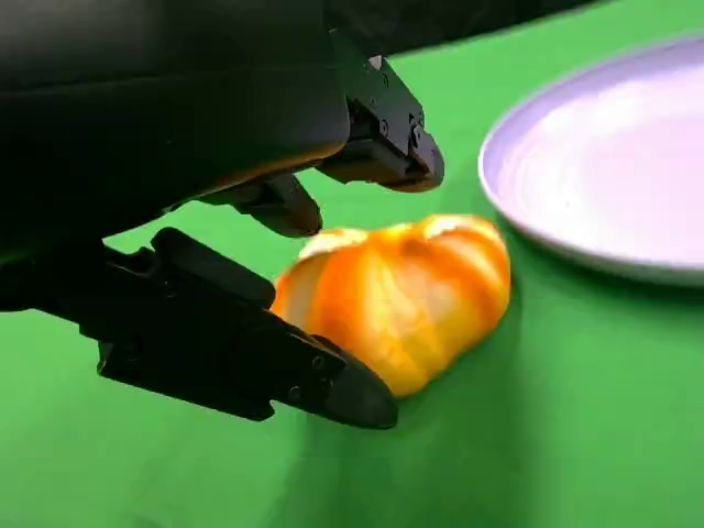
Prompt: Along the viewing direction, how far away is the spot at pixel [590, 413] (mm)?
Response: 137mm

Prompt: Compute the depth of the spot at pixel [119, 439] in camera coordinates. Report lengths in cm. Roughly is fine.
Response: 21cm

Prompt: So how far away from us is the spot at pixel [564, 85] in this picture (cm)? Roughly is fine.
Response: 26cm

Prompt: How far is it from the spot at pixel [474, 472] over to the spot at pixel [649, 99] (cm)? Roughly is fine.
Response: 23cm

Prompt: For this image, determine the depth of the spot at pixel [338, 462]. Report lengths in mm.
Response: 157mm

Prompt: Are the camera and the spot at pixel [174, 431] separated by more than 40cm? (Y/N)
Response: N

